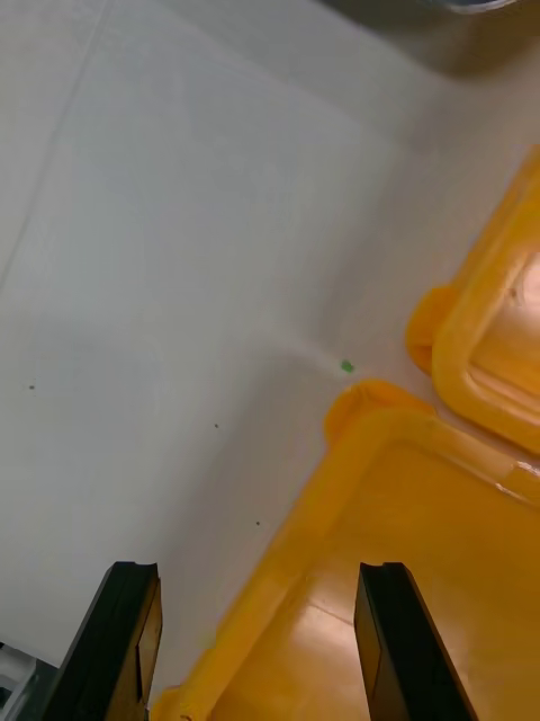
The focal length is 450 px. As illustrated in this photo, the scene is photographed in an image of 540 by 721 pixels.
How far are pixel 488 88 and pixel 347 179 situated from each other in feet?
0.264

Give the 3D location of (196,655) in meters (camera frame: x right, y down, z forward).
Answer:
(-0.044, 0.201, 0.300)

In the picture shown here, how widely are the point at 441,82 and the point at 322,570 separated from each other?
277 millimetres

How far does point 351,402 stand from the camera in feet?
0.815

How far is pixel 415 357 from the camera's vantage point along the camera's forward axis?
0.240m

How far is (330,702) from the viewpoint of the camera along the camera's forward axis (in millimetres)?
296

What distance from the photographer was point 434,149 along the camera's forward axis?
0.715ft

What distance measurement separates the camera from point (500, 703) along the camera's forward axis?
0.289 meters

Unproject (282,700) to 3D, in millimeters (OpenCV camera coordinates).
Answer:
(15, 231, 298)

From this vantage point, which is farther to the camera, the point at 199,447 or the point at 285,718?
the point at 285,718

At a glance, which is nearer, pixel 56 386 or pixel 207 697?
pixel 207 697

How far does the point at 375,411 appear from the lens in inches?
7.40

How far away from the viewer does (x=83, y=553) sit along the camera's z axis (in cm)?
28.5

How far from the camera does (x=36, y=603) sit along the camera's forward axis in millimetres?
297

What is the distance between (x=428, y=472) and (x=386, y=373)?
0.215 feet

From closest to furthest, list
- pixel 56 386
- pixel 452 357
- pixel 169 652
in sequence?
pixel 452 357 → pixel 56 386 → pixel 169 652
